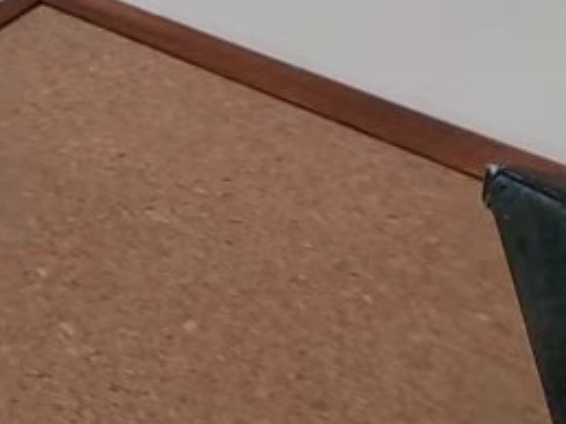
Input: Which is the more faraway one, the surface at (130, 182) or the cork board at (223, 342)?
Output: the surface at (130, 182)
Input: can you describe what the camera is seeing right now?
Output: a speckled brown cork surface fills most of the view, edged by a reddish-brown strip along the top. beyond the strip is a plain pale grey area. a dark, angular piece, probably part of the gripper, pokes in at the right edge.
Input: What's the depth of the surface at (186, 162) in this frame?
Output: ~29.3 cm
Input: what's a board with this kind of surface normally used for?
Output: pinning up notes and papers
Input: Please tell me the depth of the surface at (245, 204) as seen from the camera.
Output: ~27.7 cm
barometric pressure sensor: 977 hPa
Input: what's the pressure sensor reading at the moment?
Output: 977 hPa
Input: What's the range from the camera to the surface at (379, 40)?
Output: ~34.9 cm
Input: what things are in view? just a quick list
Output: cork board, reddish-brown frame, pale wall-like surface, dark gripper part
